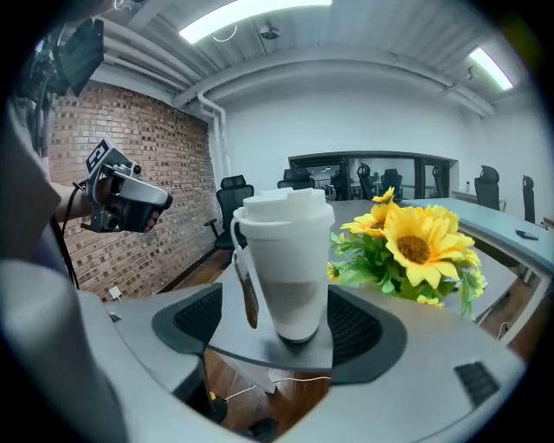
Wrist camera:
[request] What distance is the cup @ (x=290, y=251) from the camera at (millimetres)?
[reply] 97 millimetres
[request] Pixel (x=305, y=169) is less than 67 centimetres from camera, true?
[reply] no
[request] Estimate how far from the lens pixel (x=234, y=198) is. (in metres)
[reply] 1.678 metres
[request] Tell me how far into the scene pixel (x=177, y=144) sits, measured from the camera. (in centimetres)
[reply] 139.8 centimetres
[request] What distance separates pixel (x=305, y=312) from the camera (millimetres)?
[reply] 120 millimetres
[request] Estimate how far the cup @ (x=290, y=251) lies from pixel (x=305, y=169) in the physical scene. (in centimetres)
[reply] 174.8 centimetres
